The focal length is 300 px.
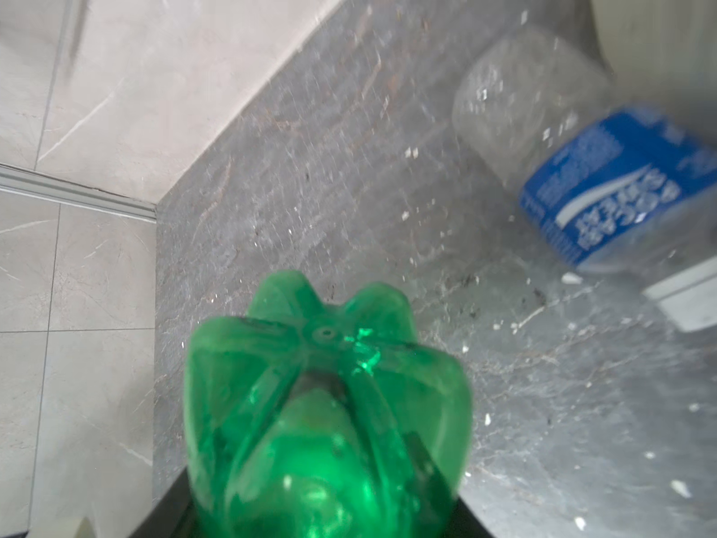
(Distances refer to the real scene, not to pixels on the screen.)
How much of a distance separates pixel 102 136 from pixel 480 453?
697mm

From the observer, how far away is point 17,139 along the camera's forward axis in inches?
17.58

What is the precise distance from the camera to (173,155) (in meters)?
0.564

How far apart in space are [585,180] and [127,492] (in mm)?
860

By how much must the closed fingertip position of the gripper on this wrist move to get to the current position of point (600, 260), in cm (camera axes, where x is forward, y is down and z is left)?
(6.9, -5.4, -12.8)

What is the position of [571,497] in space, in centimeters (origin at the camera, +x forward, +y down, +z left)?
(19.8, 12.5, -12.2)

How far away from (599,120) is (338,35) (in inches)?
11.82

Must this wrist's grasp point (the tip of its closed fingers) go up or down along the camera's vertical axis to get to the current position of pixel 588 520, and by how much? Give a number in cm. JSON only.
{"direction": "down", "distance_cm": 8.2}

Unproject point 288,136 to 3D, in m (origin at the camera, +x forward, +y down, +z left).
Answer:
(0.385, -0.162, 0.094)

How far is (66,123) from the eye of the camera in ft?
1.453

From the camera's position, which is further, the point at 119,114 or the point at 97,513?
the point at 97,513

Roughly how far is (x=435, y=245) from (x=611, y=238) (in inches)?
4.64

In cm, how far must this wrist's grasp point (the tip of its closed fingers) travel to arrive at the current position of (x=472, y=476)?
18.5

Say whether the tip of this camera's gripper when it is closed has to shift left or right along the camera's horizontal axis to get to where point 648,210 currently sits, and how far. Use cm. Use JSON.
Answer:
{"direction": "right", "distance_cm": 13.2}

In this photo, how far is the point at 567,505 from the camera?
0.198 meters

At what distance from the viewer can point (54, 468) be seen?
48.2cm

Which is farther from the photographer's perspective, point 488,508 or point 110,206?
point 110,206

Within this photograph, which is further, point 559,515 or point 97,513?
point 97,513

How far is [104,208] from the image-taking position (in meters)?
0.633

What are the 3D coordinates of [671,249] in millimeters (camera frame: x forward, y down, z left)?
(150, -8, -130)

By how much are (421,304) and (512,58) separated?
0.160 m

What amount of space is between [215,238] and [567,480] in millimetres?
483

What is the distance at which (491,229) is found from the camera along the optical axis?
236 millimetres

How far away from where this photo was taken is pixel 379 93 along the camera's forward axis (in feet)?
1.004

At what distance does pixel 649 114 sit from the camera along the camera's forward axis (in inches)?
6.04

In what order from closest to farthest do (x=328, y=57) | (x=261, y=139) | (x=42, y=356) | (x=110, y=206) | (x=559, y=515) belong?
(x=559, y=515)
(x=328, y=57)
(x=261, y=139)
(x=42, y=356)
(x=110, y=206)

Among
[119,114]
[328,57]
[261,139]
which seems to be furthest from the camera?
[119,114]
